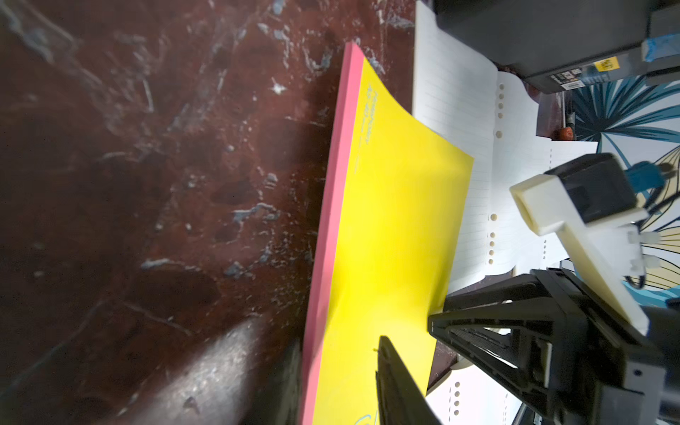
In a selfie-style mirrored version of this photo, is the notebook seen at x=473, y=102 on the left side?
yes
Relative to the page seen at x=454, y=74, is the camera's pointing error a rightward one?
no
